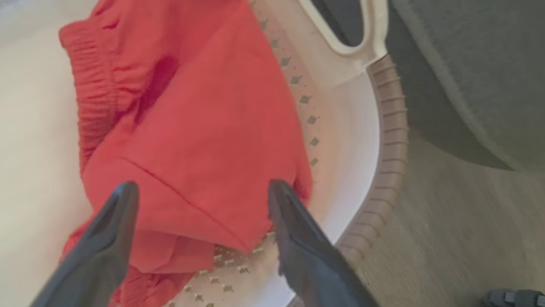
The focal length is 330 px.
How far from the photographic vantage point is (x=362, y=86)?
17.1cm

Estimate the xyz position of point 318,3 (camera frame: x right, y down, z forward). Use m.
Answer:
(0.022, -0.075, 0.169)

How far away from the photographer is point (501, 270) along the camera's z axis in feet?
1.53

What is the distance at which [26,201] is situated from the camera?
163mm

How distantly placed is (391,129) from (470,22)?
0.11m

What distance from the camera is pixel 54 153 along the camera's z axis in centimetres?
17.5

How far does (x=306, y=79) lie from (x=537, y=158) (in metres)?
0.16

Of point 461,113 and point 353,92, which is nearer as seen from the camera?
point 353,92

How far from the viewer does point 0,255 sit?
0.502 ft

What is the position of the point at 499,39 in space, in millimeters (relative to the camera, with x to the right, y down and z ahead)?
(130, -66, 211)

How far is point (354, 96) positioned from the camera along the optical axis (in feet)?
0.57

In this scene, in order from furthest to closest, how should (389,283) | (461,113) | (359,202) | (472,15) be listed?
(389,283), (461,113), (472,15), (359,202)

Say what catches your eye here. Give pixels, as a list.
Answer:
- shorts (189, 119)
- gathered elastic waistband (91, 71)

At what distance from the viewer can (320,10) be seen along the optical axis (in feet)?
0.56

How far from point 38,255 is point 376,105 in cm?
19.3

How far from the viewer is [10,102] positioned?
0.534 ft

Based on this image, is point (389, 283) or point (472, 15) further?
point (389, 283)

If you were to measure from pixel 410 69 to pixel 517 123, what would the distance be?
0.07 meters
